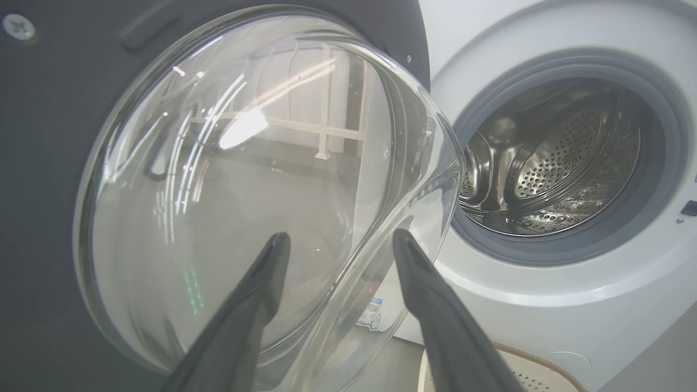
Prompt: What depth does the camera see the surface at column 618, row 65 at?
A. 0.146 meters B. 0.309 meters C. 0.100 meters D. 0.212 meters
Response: B.

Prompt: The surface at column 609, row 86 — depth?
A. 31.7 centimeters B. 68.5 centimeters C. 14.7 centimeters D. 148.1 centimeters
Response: A.

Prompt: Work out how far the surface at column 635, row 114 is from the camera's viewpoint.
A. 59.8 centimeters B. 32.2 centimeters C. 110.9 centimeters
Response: B.

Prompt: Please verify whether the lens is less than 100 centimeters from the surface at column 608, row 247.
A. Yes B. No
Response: A.

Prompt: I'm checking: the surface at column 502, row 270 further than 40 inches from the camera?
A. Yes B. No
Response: B.

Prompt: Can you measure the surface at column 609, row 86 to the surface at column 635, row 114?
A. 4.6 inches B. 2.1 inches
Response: B.

